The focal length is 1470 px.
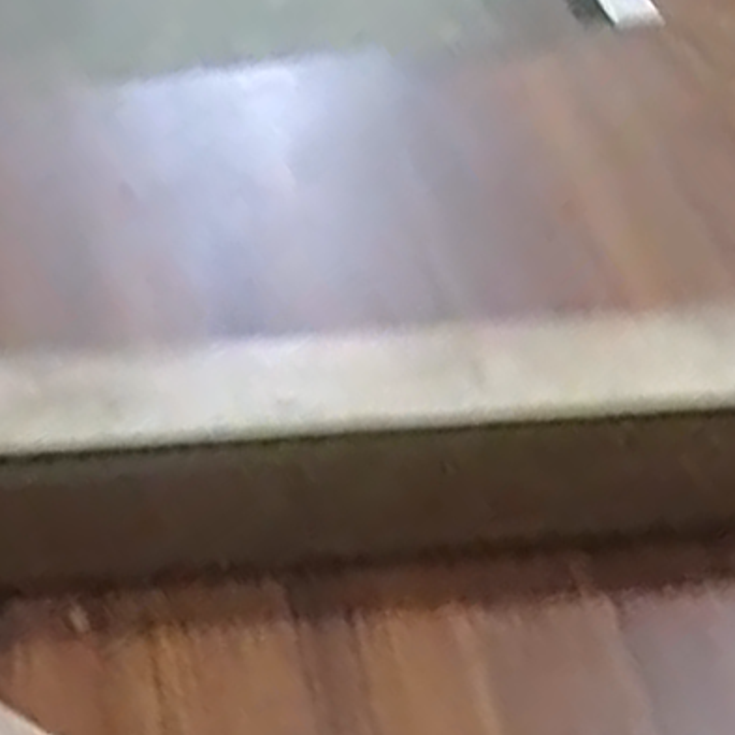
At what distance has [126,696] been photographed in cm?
60.7

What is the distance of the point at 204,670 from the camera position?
1.998ft

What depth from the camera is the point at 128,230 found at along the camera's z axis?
34.99 inches

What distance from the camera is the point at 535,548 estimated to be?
0.66 meters

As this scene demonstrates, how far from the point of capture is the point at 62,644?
0.62 m

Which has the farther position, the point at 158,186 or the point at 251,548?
the point at 158,186

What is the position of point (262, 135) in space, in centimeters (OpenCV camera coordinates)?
(-6.1, -13.4, 88.6)

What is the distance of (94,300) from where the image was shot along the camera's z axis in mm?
891

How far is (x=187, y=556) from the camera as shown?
25.03 inches

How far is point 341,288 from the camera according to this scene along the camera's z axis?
89.8 cm

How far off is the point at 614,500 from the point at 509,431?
2.77 inches

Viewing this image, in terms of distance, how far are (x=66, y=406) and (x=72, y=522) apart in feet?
0.17

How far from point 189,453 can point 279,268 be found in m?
0.31

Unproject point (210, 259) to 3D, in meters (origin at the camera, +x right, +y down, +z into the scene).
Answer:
(-0.093, -0.063, 0.892)

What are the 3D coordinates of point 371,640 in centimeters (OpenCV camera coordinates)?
(0.1, 11.5, 61.4)

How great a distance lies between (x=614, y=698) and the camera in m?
0.59

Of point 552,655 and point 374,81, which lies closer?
point 552,655

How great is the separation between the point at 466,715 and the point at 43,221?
440 mm

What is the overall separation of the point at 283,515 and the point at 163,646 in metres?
0.07

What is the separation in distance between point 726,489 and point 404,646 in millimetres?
162

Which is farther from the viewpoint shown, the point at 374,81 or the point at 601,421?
the point at 374,81
